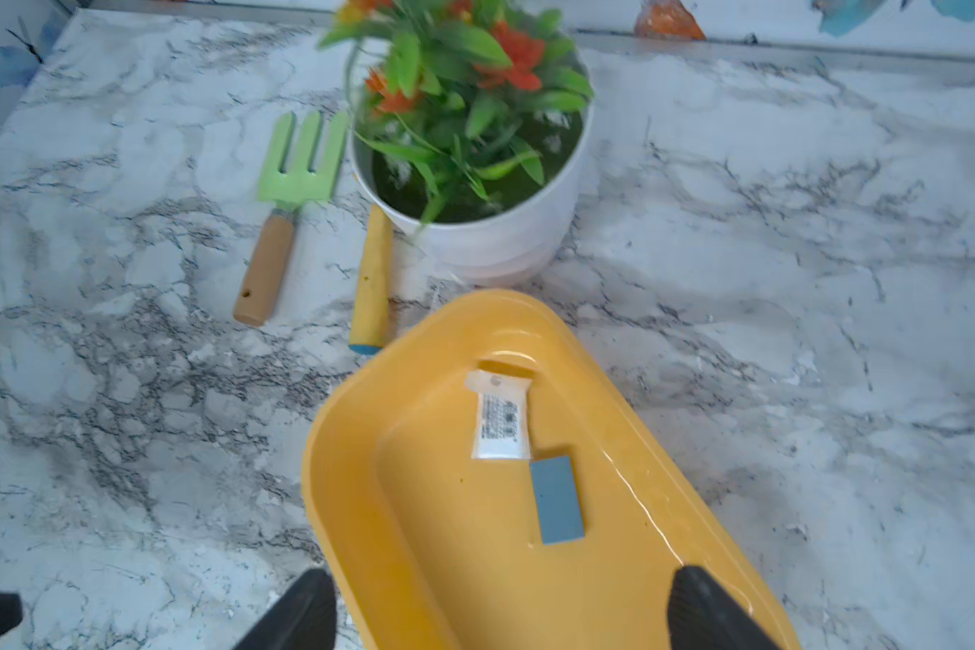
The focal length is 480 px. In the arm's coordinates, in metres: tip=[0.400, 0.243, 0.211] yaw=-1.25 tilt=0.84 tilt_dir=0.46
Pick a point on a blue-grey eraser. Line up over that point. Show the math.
Blue-grey eraser: at (554, 482)
Spot straight below the gripper: (547, 548)
Error right in the image ≈ 0.006 m
Error up in the image ≈ 0.034 m
Image right, in the arm's axes = (cos(yaw), sin(yaw)) = (cos(-1.25), sin(-1.25)) = (0.315, -0.949)
Image up, in the arm's axes = (-sin(yaw), cos(yaw)) = (0.949, 0.315)
Move = error right · image right + error up · image up = 0.006 · (0.315, -0.949) + 0.034 · (0.949, 0.315) = (0.034, 0.005) m
New position = tip + move = (0.400, 0.243) + (0.034, 0.005) = (0.434, 0.248) m
Length of the move = √(0.034² + 0.005²) = 0.034 m
Already lined up (within 0.02 m)? 0.034 ≥ 0.02, so no
